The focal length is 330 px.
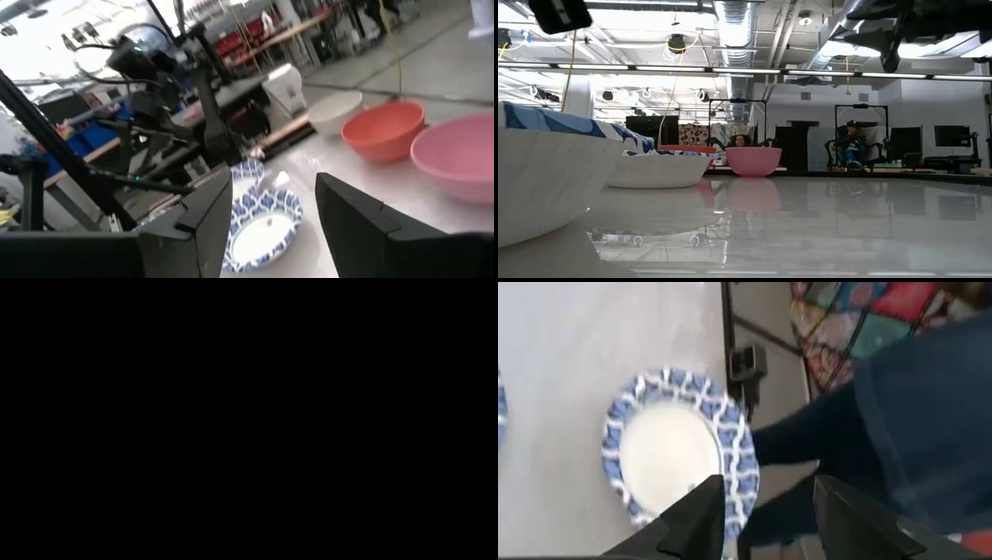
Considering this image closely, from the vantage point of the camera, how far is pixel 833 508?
0.288 ft

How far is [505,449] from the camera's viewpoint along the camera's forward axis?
23.5 centimetres

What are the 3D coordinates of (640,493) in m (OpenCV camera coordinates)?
(-0.094, 0.065, 0.290)

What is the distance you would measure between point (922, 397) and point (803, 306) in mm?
2343

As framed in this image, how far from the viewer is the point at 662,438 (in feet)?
1.11

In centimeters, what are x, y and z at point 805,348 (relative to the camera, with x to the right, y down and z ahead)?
(45.4, -53.6, 248.6)

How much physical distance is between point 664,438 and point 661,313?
16.5cm

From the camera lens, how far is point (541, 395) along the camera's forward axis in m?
0.27

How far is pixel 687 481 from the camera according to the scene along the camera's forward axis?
34.3cm

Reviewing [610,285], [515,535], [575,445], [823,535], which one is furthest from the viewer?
[610,285]

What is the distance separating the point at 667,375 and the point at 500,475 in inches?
6.64

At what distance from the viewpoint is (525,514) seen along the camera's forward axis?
0.751 ft

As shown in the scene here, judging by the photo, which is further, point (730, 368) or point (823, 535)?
point (730, 368)

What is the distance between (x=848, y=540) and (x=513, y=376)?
0.28m

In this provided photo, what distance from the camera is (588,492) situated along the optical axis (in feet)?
0.88

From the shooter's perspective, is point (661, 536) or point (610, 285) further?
point (610, 285)

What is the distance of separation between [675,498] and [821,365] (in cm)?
217.5

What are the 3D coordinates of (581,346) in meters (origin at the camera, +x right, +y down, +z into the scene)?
(-0.155, -0.070, 0.310)

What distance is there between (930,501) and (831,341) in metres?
2.04

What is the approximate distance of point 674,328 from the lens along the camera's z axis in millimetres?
416

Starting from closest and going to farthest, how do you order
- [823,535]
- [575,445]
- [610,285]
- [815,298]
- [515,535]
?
1. [823,535]
2. [515,535]
3. [575,445]
4. [610,285]
5. [815,298]

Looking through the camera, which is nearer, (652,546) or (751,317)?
(652,546)

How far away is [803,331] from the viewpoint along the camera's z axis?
2.57m
